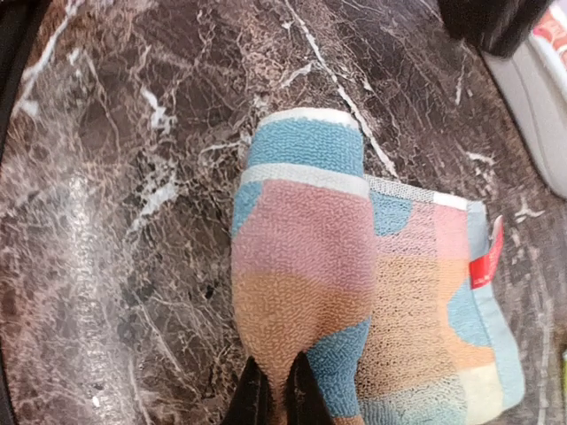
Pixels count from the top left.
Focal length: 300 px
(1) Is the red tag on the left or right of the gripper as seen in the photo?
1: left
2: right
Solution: 2
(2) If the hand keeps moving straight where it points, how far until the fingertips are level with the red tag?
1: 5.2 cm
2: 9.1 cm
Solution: 1
